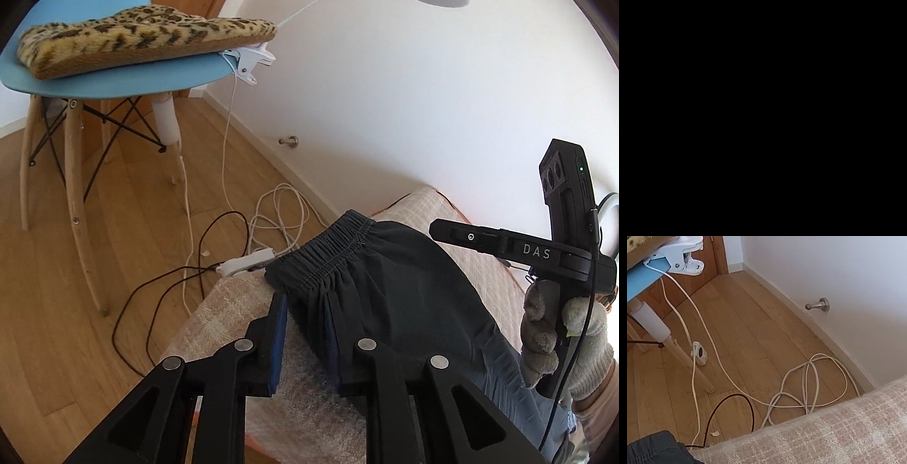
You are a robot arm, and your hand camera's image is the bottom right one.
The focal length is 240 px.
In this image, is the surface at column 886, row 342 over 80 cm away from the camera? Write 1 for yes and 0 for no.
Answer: 0
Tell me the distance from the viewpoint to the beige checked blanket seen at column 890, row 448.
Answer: 16.6 cm from the camera.
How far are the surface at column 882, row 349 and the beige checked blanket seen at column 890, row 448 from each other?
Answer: 46.6 cm
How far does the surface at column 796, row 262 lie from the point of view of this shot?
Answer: It's about 84.7 cm away.
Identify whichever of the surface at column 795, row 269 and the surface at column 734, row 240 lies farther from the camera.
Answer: The surface at column 734, row 240 is the more distant one.
